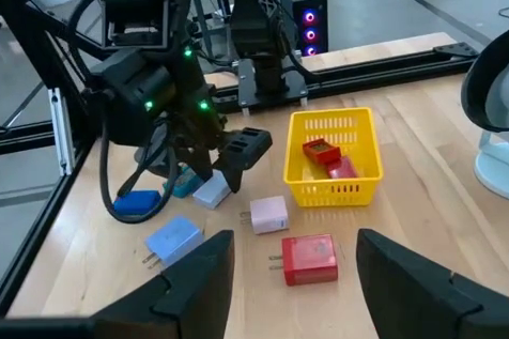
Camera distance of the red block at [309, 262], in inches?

~14.0 in

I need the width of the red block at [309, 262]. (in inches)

~2.1 in

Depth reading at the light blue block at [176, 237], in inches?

~16.0 in

